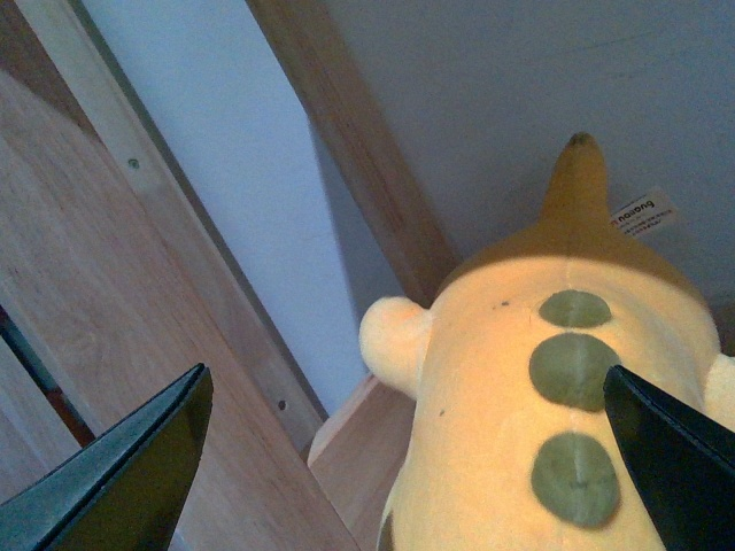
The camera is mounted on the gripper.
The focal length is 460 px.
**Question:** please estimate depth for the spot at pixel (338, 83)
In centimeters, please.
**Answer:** 32.4 centimeters

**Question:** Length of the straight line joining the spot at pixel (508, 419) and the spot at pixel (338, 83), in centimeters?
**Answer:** 28.5 centimeters

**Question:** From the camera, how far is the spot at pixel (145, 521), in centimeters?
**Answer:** 7.6 centimeters

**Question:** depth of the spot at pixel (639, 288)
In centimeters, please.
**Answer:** 14.5 centimeters

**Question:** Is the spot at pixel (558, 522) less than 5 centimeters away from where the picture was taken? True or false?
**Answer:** False

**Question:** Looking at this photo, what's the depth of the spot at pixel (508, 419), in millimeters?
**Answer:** 104 millimeters

